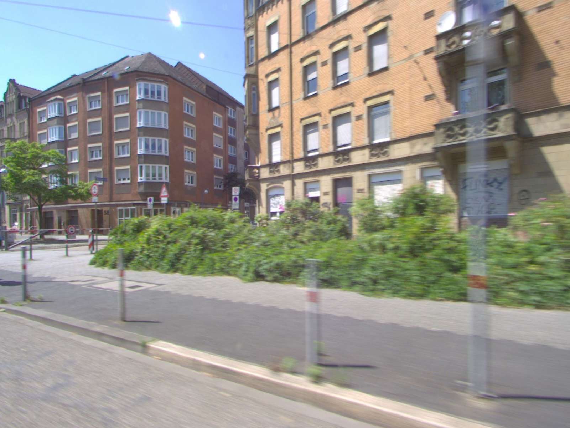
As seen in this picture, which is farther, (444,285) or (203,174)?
(203,174)

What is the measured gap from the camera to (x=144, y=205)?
1448 inches

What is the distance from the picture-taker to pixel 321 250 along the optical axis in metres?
8.61

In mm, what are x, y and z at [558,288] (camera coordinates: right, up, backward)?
(4242, -1105, -5341)

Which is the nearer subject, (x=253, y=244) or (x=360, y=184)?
(x=253, y=244)

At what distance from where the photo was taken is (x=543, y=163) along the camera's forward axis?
39.4 ft

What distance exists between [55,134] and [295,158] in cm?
3571

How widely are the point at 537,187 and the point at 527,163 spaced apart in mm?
891

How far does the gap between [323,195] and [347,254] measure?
39.9ft

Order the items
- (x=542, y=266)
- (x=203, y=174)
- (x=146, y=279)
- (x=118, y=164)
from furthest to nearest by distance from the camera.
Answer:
(x=203, y=174)
(x=118, y=164)
(x=146, y=279)
(x=542, y=266)

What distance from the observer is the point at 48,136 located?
43.7 meters

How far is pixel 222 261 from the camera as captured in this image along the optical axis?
9127mm

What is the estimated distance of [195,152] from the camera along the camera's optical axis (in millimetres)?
42484

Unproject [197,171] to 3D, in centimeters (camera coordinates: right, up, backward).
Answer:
(-1064, 498, -4265)

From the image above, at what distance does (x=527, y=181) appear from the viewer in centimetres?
1235

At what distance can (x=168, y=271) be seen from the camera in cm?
943

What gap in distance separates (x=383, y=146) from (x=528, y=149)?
607 centimetres

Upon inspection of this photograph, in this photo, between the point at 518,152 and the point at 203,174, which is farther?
the point at 203,174

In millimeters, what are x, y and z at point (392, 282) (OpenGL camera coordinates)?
(2055, -1251, -6612)

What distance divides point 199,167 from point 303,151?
25.0 metres

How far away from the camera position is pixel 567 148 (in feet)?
37.8

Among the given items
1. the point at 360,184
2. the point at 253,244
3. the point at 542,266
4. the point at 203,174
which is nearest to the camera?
the point at 542,266

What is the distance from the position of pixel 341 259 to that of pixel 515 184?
9.29 meters
